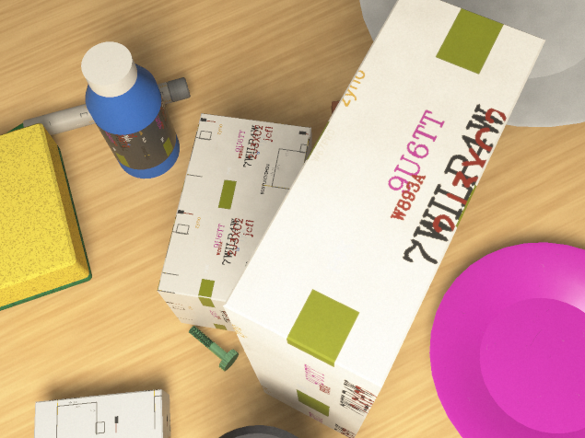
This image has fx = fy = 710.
Prompt: Can you tell how far the box seen at (227, 210) is from the camera?
Response: about 16.2in

Prompt: What depth would a depth sensor at the camera report for the spot at pixel (240, 367)?
Response: about 17.9in

Prompt: Is the sponge seen at (15, 219) less than 35in away from where the picture was taken?
Response: yes

Prompt: Depth to the bottle seen at (129, 111), please.
Response: about 17.0in

Prompt: The spot at pixel (247, 144) further away than the spot at pixel (397, 155)?
Response: yes

